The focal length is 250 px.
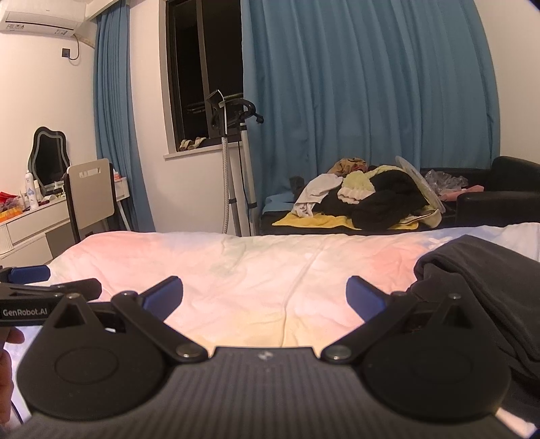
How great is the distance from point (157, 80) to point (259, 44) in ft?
2.753

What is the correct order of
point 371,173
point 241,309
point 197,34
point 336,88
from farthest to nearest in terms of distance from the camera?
point 197,34 > point 336,88 > point 371,173 > point 241,309

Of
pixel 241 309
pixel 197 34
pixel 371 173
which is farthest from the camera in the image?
pixel 197 34

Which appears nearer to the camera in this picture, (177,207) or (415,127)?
(415,127)

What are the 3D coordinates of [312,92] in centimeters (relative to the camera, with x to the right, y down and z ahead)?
(27.4, -74.1, 132.9)

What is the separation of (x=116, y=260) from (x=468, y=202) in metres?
1.139

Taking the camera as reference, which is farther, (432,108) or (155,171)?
(155,171)

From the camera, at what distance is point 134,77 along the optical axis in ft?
5.200

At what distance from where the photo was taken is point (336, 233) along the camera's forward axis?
1.010 metres

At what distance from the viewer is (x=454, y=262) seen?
0.762 ft

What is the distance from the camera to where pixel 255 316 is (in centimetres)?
35.1

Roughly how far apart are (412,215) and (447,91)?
932mm

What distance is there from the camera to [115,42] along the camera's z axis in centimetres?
143.0

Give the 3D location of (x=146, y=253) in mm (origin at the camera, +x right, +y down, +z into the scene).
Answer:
(-293, 83, 564)

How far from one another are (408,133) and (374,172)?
47.3 centimetres

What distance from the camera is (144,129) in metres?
1.728

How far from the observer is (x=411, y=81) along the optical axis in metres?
1.132

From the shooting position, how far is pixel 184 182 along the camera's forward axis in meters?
1.791

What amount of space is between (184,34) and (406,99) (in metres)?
1.681

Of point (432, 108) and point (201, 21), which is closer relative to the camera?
point (432, 108)

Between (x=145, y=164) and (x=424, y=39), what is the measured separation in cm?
221.1

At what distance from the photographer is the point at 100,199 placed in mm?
1196

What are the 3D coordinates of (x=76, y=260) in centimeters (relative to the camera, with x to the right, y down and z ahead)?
(-52.5, 11.5, 54.4)
